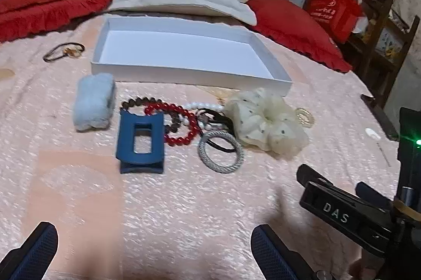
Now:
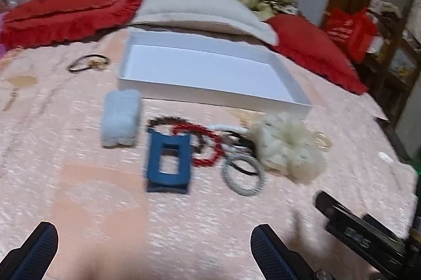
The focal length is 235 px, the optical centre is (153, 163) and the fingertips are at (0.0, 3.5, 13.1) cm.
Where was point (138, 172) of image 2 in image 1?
[113, 154]
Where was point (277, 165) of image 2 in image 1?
[256, 141]
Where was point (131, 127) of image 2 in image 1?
[104, 110]
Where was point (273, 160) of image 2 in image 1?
[251, 136]
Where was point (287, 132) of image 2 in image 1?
[266, 108]
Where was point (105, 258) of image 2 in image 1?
[81, 243]
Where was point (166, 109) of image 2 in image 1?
[141, 91]
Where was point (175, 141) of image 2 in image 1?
[148, 121]
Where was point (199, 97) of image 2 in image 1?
[174, 78]
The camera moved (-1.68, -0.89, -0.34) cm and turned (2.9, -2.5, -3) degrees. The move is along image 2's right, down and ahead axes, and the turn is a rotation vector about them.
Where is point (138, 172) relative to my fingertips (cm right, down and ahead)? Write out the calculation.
Match in image 1: (113, 154)
Lens distortion: too large to triangulate
Depth ~ 26.3 cm
Right of the camera = (x - centre x) * depth / focal length = (138 - 153) * 26.3 / 235 = -1.7 cm
Down from the camera = (y - centre y) * depth / focal length = (172 - 163) * 26.3 / 235 = 1.0 cm
Offset = (right, down, depth) - fingertips = (-1.7, 1.0, 26.3) - (0.0, 3.5, 13.1) = (-1.7, -2.5, 13.2) cm
Would the fingertips close on that exact spot? no
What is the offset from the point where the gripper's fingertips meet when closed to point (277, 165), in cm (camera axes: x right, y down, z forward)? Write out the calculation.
Match in image 1: (256, 141)
Lens distortion: too large to triangulate
Depth ~ 26.2 cm
Right of the camera ~ 15.4 cm
Down from the camera ~ 0.3 cm
Offset = (right, down, depth) - fingertips = (15.4, 0.3, 26.2) - (0.0, 3.5, 13.1) = (15.4, -3.2, 13.1) cm
Would the fingertips close on that exact spot? no
